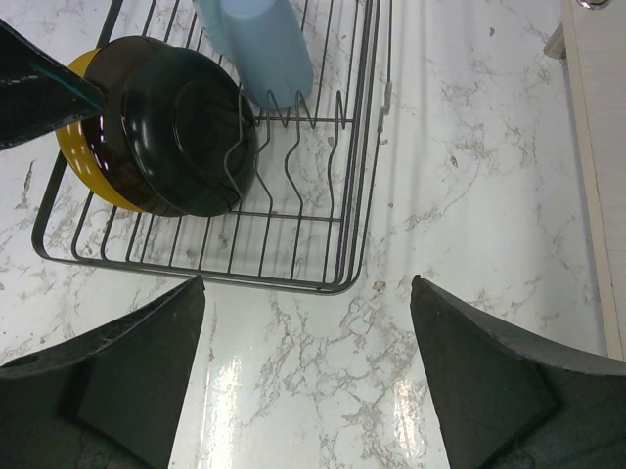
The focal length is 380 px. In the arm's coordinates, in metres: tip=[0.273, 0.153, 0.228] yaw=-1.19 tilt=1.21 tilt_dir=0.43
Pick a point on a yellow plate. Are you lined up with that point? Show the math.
Yellow plate: pixel (70, 137)
Where the gripper would land if lowered straight down: (339, 336)
Offset right in the picture: about -0.194 m
Offset up in the picture: about 0.140 m
Picture right, in the arm's axes = (cos(yaw), sin(yaw)) = (cos(-1.19), sin(-1.19)) = (0.372, -0.928)
Picture up, in the arm's axes = (-sin(yaw), cos(yaw)) = (0.928, 0.372)
Move = offset right * picture right + offset up * picture up = -0.194 * (0.372, -0.928) + 0.140 * (0.928, 0.372) = (0.058, 0.232) m
Goal = tip + move = (0.273, 0.153) + (0.058, 0.232) = (0.331, 0.385) m
Distance to move = sqrt(0.058^2 + 0.232^2) = 0.239 m
Lined up (within 0.02 m)? 0.239 >= 0.02, so no
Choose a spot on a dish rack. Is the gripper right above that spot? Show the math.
Dish rack: pixel (294, 236)
Where the gripper would land if lowered straight down: (339, 336)
Offset right in the picture: about -0.042 m
Offset up in the picture: about 0.098 m
Picture right, in the arm's axes = (cos(yaw), sin(yaw)) = (cos(-1.19), sin(-1.19)) = (0.372, -0.928)
Picture up, in the arm's axes = (-sin(yaw), cos(yaw)) = (0.928, 0.372)
Move = offset right * picture right + offset up * picture up = -0.042 * (0.372, -0.928) + 0.098 * (0.928, 0.372) = (0.075, 0.075) m
Goal = tip + move = (0.273, 0.153) + (0.075, 0.075) = (0.348, 0.228) m
Distance to move = sqrt(0.075^2 + 0.075^2) = 0.106 m
Lined up (within 0.02 m)? 0.106 >= 0.02, so no
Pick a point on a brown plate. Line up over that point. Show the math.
Brown plate: pixel (111, 67)
Where the gripper would land if lowered straight down: (339, 336)
Offset right in the picture: about -0.160 m
Offset up in the picture: about 0.191 m
Picture right, in the arm's axes = (cos(yaw), sin(yaw)) = (cos(-1.19), sin(-1.19)) = (0.372, -0.928)
Picture up, in the arm's axes = (-sin(yaw), cos(yaw)) = (0.928, 0.372)
Move = offset right * picture right + offset up * picture up = -0.160 * (0.372, -0.928) + 0.191 * (0.928, 0.372) = (0.118, 0.220) m
Goal = tip + move = (0.273, 0.153) + (0.118, 0.220) = (0.391, 0.373) m
Distance to move = sqrt(0.118^2 + 0.220^2) = 0.250 m
Already lined up (within 0.02 m)? 0.250 >= 0.02, so no
